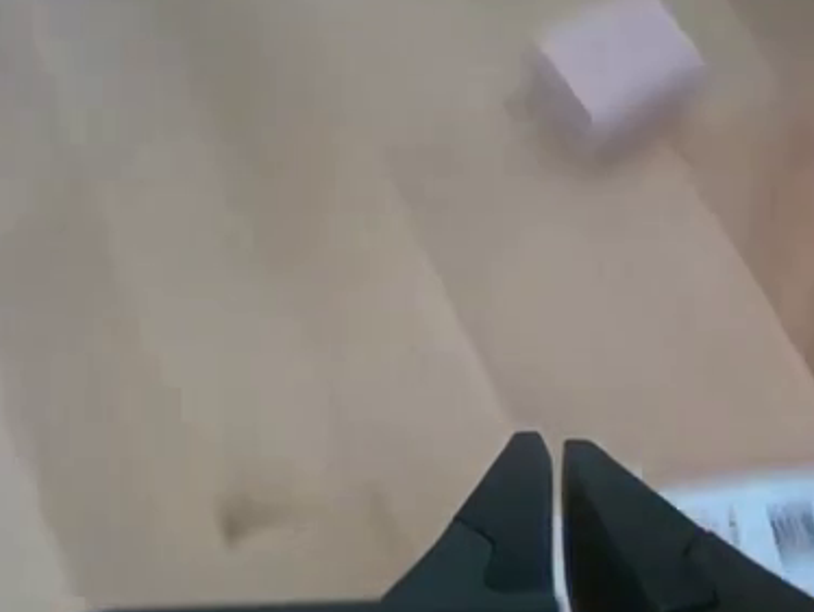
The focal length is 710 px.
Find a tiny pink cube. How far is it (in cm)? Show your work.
Location: (621, 66)
Opposite edges: (545, 113), (677, 24)
Size in the image = sqrt((677 - 545)^2 + (113 - 24)^2) = 159 px
True size: about 5.1 cm
Distance = focal length * true size / size in the image = 710 * 5.1 / 159 = 22.8 cm
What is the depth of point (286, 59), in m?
0.26
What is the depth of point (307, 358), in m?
0.23
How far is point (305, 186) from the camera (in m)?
0.24
